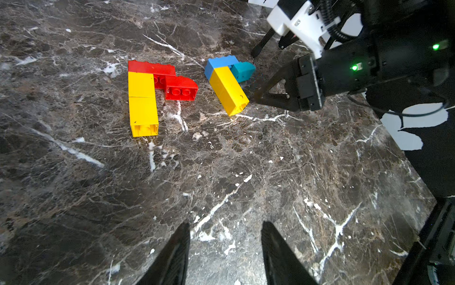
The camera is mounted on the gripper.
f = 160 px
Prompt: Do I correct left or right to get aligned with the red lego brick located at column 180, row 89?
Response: Left, that's it.

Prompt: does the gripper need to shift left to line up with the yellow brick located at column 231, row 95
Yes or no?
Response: no

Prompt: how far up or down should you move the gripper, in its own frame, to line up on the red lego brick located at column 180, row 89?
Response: Go 3.8 cm up.

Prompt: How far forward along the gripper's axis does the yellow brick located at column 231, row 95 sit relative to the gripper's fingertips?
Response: 21.2 cm in the pointing direction.

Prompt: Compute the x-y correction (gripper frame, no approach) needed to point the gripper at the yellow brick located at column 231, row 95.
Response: Move 1.4 cm right and 2.6 cm up.

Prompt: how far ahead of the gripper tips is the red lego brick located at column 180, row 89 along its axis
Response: 19.5 cm.

